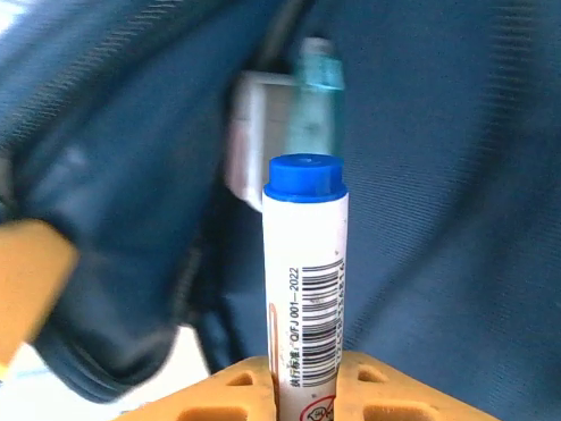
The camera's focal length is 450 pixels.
How far is the spot at pixel (261, 82) from where the picture was taken, in metres? Answer: 0.195 m
Distance of the white marker seen at (304, 277) from the lens, in metres? Answer: 0.072 m
Estimate the distance from the camera to the spot at pixel (13, 36). Give it in metres. Answer: 0.099 m
What's the distance to the spot at pixel (468, 18) from the camera position, in metres? Answer: 0.139 m
Give me the range from the camera to the spot at pixel (108, 376). Give it in metres. Answer: 0.184 m
Taking 0.28 m as the threshold, is the spot at pixel (70, 306) beyond it from the camera? (Y/N) Answer: N
Say the depth of the spot at pixel (80, 310). Give it in metres. Answer: 0.163 m
Depth of the spot at pixel (286, 179) from the viewer, in metres? Answer: 0.068 m
